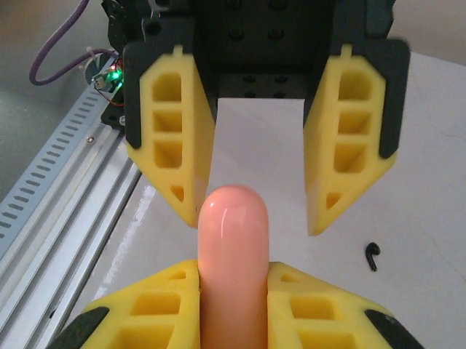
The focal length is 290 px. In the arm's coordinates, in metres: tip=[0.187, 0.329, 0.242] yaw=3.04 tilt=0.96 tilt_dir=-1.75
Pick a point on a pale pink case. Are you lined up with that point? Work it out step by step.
Pale pink case: pixel (231, 240)
Spot straight below the gripper: (235, 276)
Error right in the image ≈ -0.004 m
Error up in the image ≈ 0.006 m
Image right, in the arm's axes = (cos(yaw), sin(yaw)) = (cos(3.04), sin(3.04)) = (-0.995, 0.101)
Image up, in the arm's axes = (-sin(yaw), cos(yaw)) = (-0.101, -0.995)
Move = error right · image right + error up · image up = -0.004 · (-0.995, 0.101) + 0.006 · (-0.101, -0.995) = (0.003, -0.006) m
New position = tip + move = (0.187, 0.329) + (0.003, -0.006) = (0.190, 0.323) m
Length of the move = √(0.003² + (-0.006)²) = 0.007 m
Lined up (within 0.02 m)? 0.007 < 0.02, so yes
